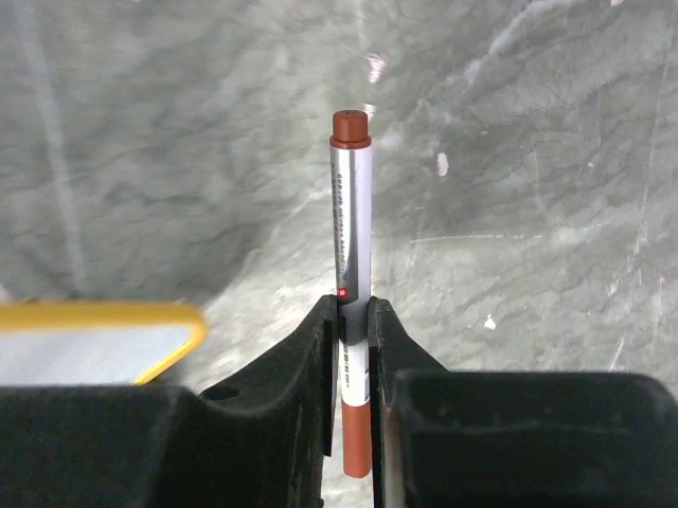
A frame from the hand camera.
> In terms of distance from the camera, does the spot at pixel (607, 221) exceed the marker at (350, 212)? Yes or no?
Yes.
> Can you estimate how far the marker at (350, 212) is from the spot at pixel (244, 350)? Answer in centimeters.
11.2 centimetres.
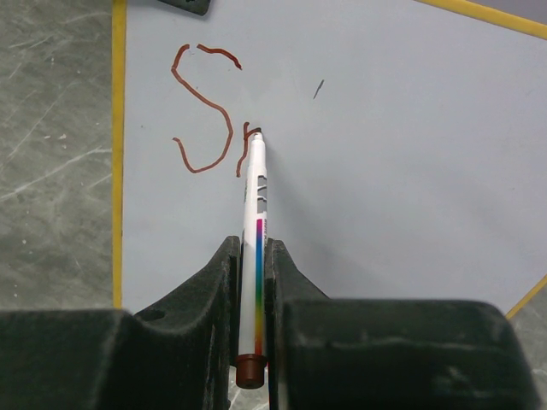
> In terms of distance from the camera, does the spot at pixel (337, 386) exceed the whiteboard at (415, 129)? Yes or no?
No.
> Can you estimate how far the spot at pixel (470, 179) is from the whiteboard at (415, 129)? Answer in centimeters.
5.9 centimetres.
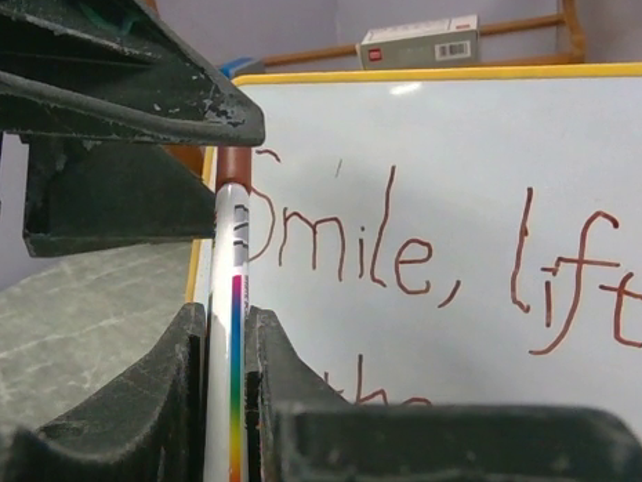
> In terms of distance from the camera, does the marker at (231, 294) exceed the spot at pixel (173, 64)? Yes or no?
No.
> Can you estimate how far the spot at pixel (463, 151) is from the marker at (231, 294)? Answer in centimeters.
20.8 centimetres.
